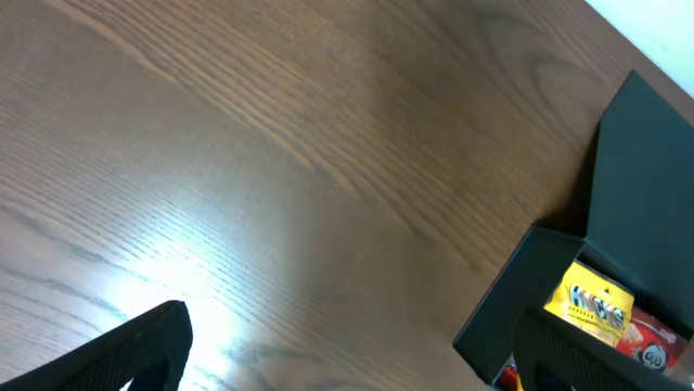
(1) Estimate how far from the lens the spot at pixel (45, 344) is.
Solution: 357mm
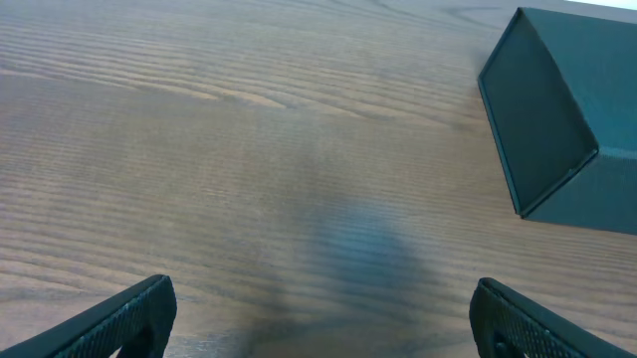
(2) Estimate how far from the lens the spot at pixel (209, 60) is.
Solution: 332mm
